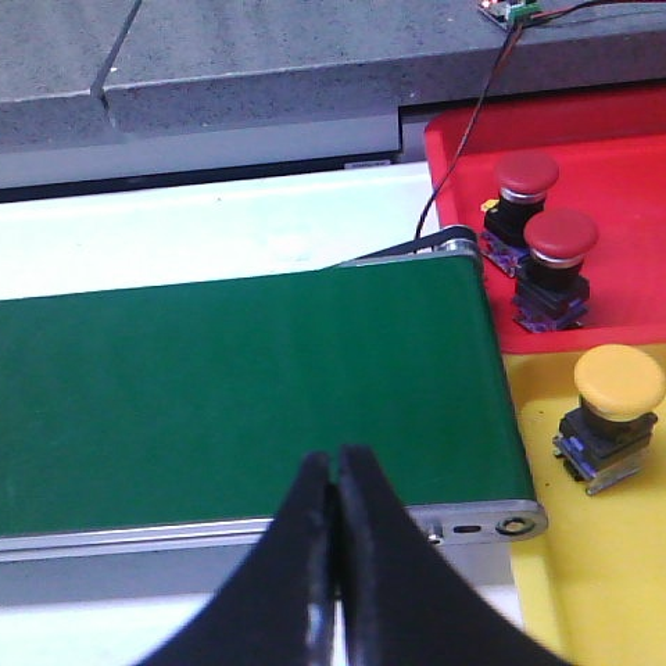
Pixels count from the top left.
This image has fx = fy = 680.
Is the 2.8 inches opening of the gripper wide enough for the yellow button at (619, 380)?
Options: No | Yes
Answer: Yes
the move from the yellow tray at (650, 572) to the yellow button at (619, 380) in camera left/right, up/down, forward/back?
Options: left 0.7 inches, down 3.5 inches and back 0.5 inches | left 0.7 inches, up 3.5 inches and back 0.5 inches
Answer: left 0.7 inches, up 3.5 inches and back 0.5 inches
